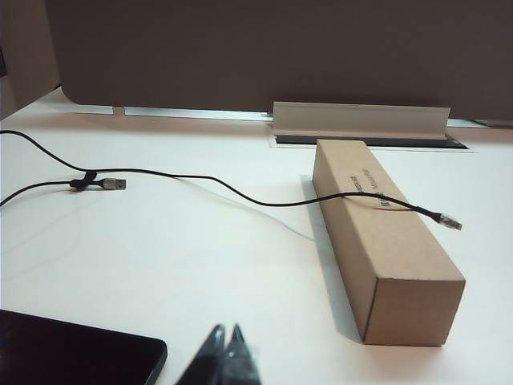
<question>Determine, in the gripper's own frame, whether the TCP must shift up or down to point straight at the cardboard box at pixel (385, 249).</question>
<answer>down</answer>
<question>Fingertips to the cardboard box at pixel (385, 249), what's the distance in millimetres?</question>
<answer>223</answer>
